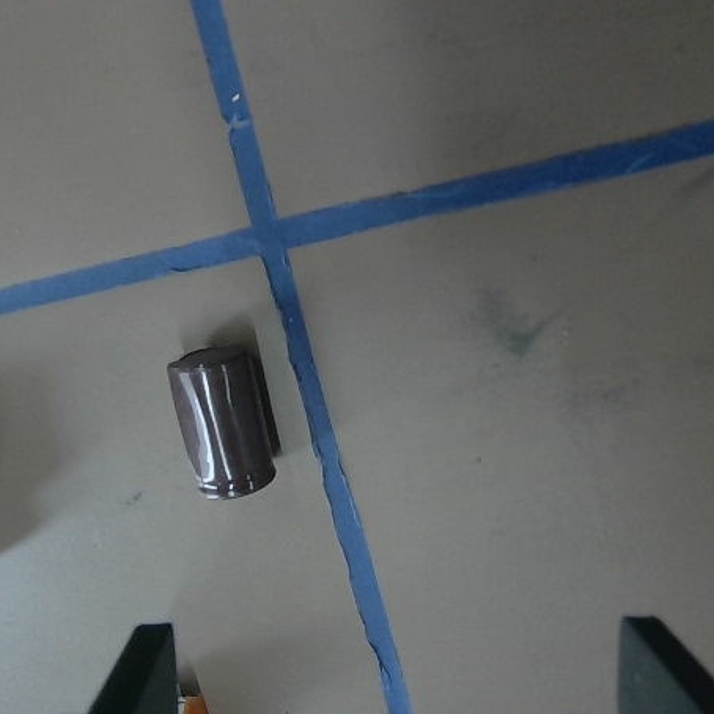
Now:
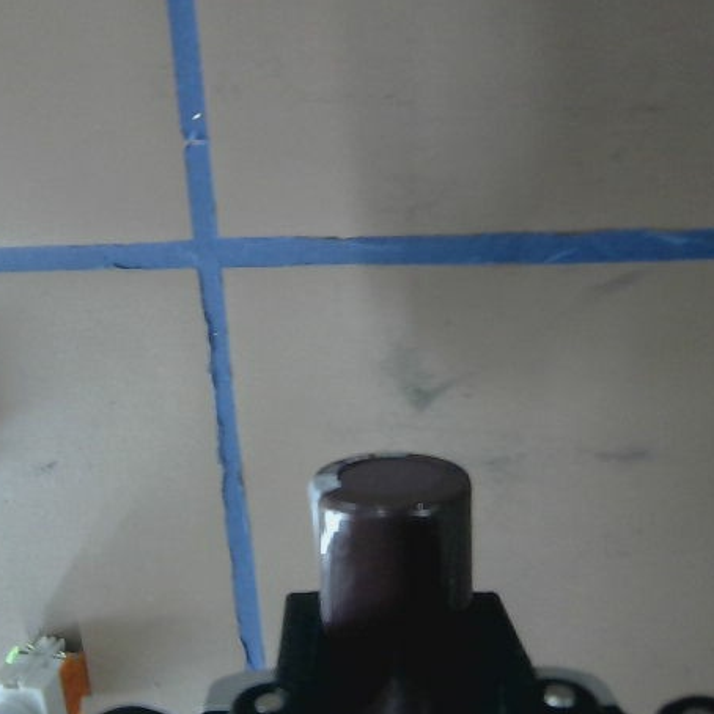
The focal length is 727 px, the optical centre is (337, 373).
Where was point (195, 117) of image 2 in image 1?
[234, 98]
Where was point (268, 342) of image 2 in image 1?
[347, 317]
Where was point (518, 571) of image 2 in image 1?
[650, 506]
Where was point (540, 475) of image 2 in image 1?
[657, 398]
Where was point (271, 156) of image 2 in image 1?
[321, 121]
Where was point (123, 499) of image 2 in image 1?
[218, 517]
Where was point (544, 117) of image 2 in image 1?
[601, 21]
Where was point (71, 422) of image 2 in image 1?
[151, 446]
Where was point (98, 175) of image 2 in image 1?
[142, 179]
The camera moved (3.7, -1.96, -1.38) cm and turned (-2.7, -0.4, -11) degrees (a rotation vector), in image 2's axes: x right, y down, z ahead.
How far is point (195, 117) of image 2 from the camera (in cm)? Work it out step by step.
Match in image 1: (234, 98)
Lens distortion: small
With the camera's turn undone = (234, 98) rotated by (2.7, 0.4, 11) degrees = (296, 44)
Parallax in x = 296 - 195 = 101 px
Pixels from centre = 296 - 337 = -41 px
Depth = (focal length · move right - pixels from centre · move ahead) / parallax = (727 · 3.7 - (-41) · (-1.38)) / 101 = (2689.9 - 56.58) / 101 = 2633.32 / 101 = 26.1 cm
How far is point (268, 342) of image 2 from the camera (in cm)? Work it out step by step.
Match in image 1: (347, 317)
Lens distortion: small
With the camera's turn undone = (347, 317) rotated by (2.7, 0.4, 11) degrees = (366, 286)
Parallax in x = 366 - 268 = 98 px
Pixels from centre = 366 - 337 = 29 px
Depth = (focal length · move right - pixels from centre · move ahead) / parallax = (727 · 3.7 - 29 · (-1.38)) / 98 = (2689.9 - (-40.02)) / 98 = 2729.92 / 98 = 27.9 cm
